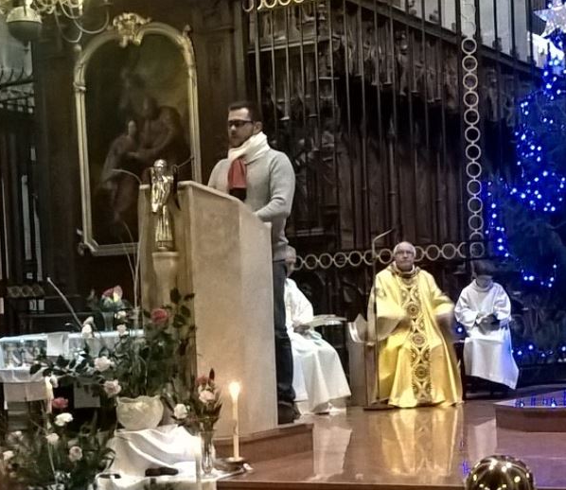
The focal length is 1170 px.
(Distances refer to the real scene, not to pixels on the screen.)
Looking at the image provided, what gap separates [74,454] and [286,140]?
18.4 ft

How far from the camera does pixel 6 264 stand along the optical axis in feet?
43.9

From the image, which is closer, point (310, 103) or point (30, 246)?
point (310, 103)

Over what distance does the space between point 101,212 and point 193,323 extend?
18.6 ft

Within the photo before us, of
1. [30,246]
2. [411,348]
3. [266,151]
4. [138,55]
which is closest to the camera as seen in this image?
[266,151]

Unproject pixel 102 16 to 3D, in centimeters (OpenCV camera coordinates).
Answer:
(-178, -225, 1147)

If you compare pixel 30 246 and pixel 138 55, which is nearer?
pixel 138 55

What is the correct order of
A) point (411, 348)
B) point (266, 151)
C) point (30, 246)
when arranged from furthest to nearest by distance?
point (30, 246)
point (411, 348)
point (266, 151)

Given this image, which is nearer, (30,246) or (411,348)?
(411,348)

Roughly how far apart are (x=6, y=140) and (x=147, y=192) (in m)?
7.93

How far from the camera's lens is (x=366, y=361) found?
9440mm

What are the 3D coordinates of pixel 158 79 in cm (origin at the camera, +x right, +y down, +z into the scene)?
(-119, -157, 1111)

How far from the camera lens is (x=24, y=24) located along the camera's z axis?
9946mm

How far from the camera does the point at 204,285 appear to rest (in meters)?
6.14

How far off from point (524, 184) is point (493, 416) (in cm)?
238

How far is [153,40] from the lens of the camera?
11.1 metres

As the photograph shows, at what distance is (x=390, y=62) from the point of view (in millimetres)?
10871

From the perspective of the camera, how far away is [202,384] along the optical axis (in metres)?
5.72

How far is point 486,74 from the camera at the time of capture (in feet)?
39.2

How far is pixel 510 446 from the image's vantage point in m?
6.16

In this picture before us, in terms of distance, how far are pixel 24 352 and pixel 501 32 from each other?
8.38 m

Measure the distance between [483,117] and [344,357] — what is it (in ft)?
8.37

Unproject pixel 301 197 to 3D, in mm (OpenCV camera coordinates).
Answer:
(167, -432, 10554)
